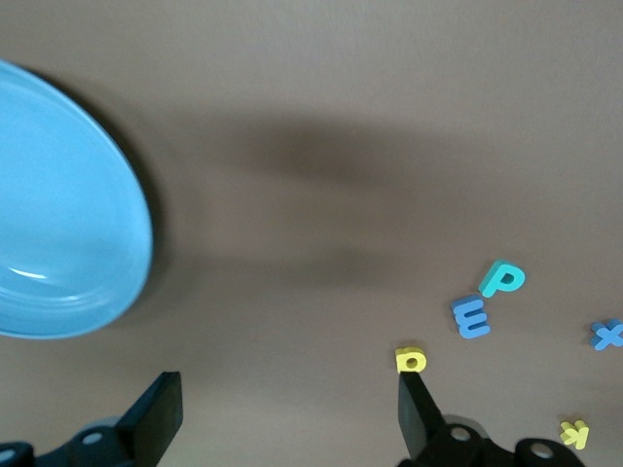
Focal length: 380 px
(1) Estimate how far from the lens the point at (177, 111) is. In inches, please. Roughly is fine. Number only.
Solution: 9
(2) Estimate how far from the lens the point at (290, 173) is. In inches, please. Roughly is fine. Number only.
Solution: 10
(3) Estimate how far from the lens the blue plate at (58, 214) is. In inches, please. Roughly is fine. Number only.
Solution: 10
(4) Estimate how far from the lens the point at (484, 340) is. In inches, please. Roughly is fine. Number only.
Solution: 13
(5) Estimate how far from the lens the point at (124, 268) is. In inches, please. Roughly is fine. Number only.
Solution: 11
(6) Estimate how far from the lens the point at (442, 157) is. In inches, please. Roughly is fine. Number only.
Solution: 10
